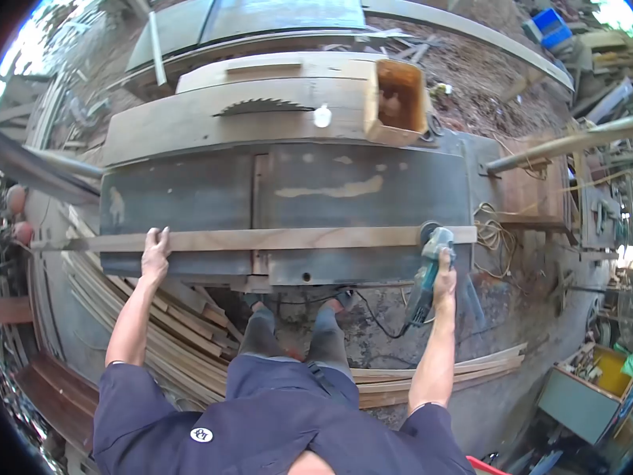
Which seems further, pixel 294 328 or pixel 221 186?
pixel 294 328

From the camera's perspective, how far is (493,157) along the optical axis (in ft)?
4.634

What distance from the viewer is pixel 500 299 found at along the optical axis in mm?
1438

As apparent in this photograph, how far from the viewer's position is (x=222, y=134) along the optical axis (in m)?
0.560

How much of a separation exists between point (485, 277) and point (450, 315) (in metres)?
1.333

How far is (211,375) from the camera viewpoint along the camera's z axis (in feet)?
4.164

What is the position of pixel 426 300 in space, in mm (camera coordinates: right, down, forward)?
(258, 148, 518)

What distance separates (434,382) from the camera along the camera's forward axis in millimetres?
378

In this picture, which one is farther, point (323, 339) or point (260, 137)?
point (323, 339)

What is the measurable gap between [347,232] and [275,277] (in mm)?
212

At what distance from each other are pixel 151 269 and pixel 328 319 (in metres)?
0.896

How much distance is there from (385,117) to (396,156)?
117 millimetres

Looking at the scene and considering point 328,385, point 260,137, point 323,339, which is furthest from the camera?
point 323,339

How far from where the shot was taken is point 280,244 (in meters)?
0.594

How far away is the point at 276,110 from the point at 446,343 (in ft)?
2.193

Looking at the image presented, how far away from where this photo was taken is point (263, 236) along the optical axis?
590mm

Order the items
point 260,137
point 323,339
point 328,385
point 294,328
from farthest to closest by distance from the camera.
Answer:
point 294,328, point 323,339, point 260,137, point 328,385

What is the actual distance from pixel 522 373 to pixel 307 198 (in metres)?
2.547

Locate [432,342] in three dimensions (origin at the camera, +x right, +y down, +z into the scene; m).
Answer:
(0.242, 0.224, 0.436)

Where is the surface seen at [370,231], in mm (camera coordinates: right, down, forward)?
(133, -15, 589)

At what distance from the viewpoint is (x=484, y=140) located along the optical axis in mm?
1342

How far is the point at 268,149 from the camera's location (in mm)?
595

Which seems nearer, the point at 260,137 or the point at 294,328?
the point at 260,137
